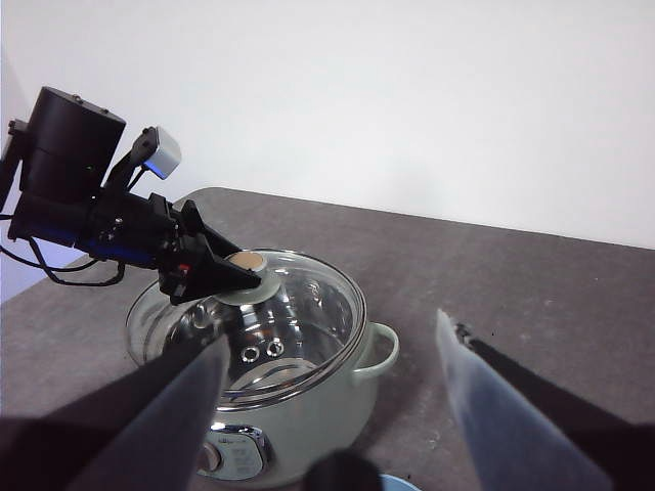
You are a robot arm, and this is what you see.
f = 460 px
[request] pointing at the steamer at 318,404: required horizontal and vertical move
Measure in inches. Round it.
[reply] Left by 1 inch, down by 8 inches.
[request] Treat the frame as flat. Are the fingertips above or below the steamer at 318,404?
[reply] The fingertips appear above the steamer at 318,404 in the frame.
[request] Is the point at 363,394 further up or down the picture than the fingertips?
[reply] In the picture, the point at 363,394 appears further down.
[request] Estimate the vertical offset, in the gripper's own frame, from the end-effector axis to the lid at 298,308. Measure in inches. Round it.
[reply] Go 8 inches down.
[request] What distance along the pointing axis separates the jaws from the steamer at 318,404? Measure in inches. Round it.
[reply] Approx. 9 inches.
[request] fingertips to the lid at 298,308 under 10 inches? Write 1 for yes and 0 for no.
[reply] 0
